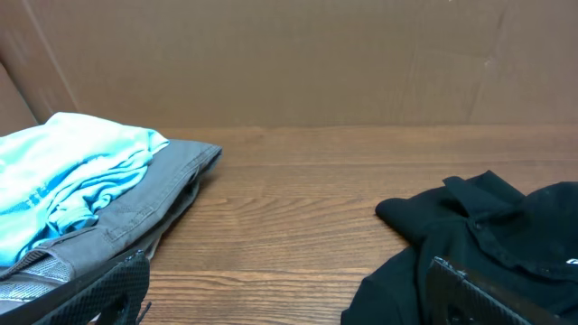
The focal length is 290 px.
Which way must the camera pan, left or right, for the light blue garment @ (x=75, y=161) to arrive at the middle of the frame?

Left

After spinning the image half a turn, is the cloth @ (x=502, y=230) on the right-hand side?

No

Would a gripper entering from the right border of the photo reach the cloth @ (x=502, y=230) sooner than one entering from the left border?

Yes

